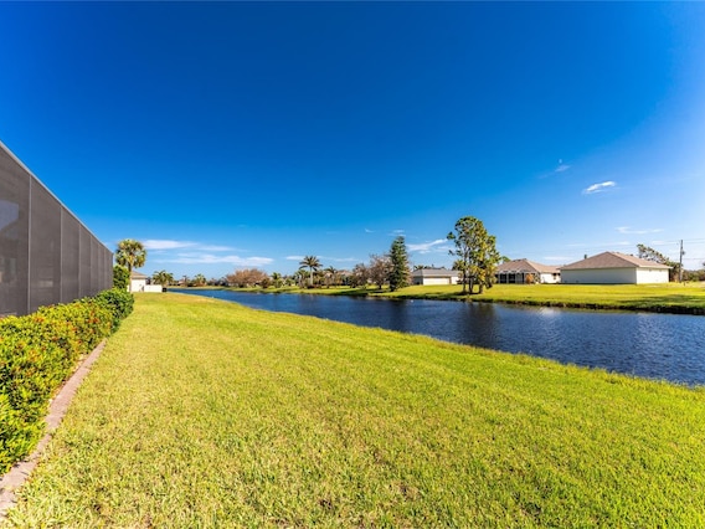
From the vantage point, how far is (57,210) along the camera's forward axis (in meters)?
8.24

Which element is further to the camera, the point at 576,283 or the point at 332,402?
the point at 576,283

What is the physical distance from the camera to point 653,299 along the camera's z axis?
2752 centimetres

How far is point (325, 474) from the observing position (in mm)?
3197

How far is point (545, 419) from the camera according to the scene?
4704mm

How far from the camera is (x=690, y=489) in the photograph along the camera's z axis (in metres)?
3.19

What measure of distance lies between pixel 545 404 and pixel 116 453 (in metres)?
5.84

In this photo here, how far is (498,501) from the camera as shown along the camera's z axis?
9.56 ft

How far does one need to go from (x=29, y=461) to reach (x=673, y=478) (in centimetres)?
634

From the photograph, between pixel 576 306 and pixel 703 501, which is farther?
pixel 576 306

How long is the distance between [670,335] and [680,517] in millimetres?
17297

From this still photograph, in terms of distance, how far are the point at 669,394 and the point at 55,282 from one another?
13.4 meters

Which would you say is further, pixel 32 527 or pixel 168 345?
pixel 168 345

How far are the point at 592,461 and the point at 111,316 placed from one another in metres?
11.7

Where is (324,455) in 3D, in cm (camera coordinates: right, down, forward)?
(-30, 204, 355)

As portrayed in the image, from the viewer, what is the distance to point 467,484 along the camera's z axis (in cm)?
312

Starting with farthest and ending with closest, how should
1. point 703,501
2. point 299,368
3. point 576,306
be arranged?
1. point 576,306
2. point 299,368
3. point 703,501

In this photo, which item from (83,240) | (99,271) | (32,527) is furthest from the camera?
(99,271)

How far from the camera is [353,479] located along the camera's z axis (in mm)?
3149

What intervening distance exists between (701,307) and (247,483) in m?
31.2

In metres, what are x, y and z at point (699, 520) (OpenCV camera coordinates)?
(2.84, 2.10, 2.78)

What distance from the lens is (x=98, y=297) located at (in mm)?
11750

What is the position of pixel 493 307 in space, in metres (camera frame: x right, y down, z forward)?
(13.02, 4.02, 31.03)
